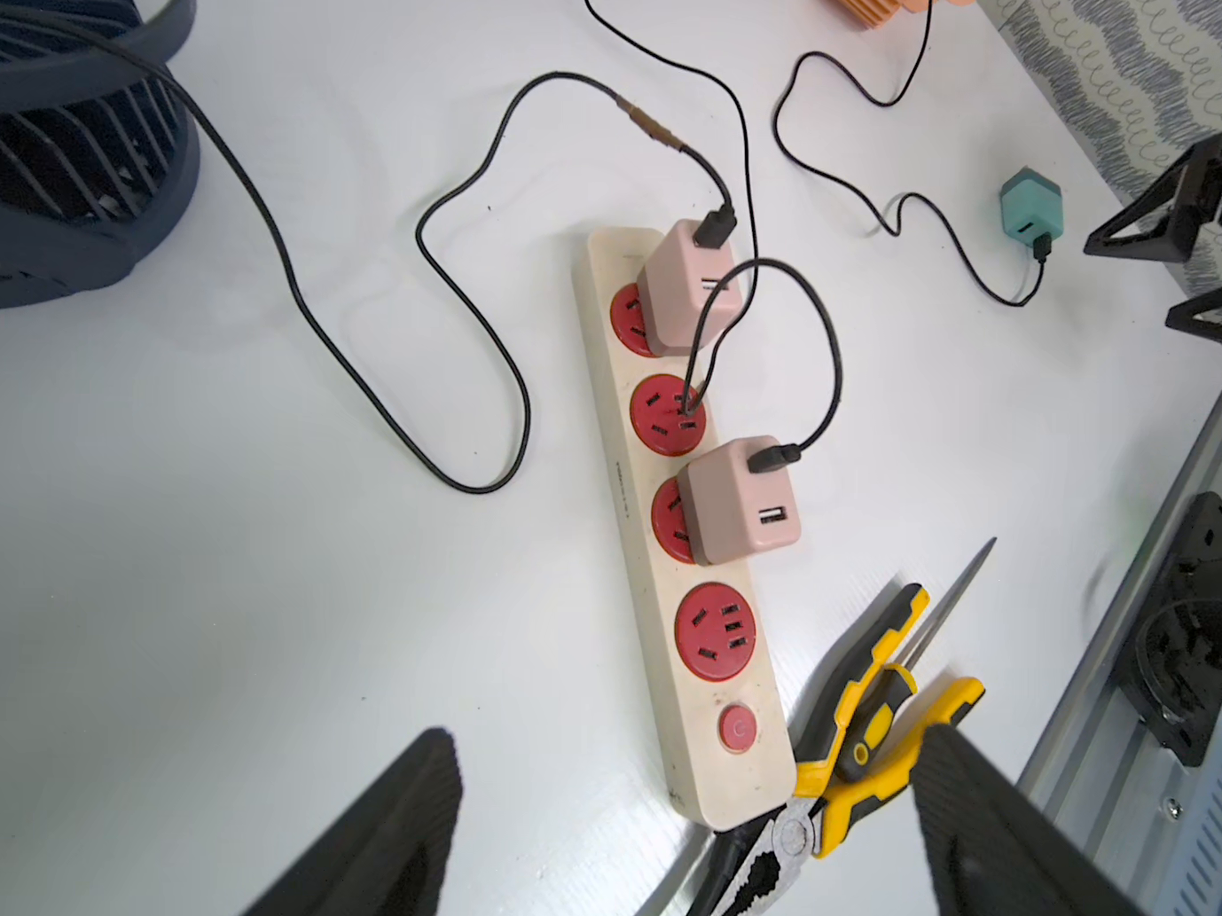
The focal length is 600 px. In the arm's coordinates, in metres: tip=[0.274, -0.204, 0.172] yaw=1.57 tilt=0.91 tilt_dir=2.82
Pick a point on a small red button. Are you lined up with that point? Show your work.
Small red button: at (738, 728)
Going straight down, the gripper lands at: (536, 709)
Gap right in the image ≈ 0.074 m
Gap up in the image ≈ -0.007 m
Image right, in the arm's axes = (cos(yaw), sin(yaw)) = (cos(1.57), sin(1.57)) = (0.001, 1.000)
Image up, in the arm's axes = (-sin(yaw), cos(yaw)) = (-1.000, 0.001)
Move = gap right * image right + gap up * image up = 0.074 * (0.001, 1.000) + (-0.007) * (-1.000, 0.001) = (0.007, 0.074) m
Goal = tip + move = (0.274, -0.204) + (0.007, 0.074) = (0.281, -0.130) m
Distance to move = sqrt(0.007^2 + 0.074^2) = 0.074 m
Lined up (within 0.02 m)? 0.074 >= 0.02, so no
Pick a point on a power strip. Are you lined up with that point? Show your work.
Power strip: at (696, 606)
Going straight down, the gripper lands at: (536, 709)
Gap right in the image ≈ 0.056 m
Gap up in the image ≈ 0.036 m
Image right, in the arm's axes = (cos(yaw), sin(yaw)) = (cos(1.57), sin(1.57)) = (0.001, 1.000)
Image up, in the arm's axes = (-sin(yaw), cos(yaw)) = (-1.000, 0.001)
Move = gap right * image right + gap up * image up = 0.056 * (0.001, 1.000) + 0.036 * (-1.000, 0.001) = (-0.036, 0.056) m
Goal = tip + move = (0.274, -0.204) + (-0.036, 0.056) = (0.238, -0.148) m
Distance to move = sqrt((-0.036)^2 + 0.056^2) = 0.067 m
Lined up (within 0.02 m)? 0.067 >= 0.02, so no
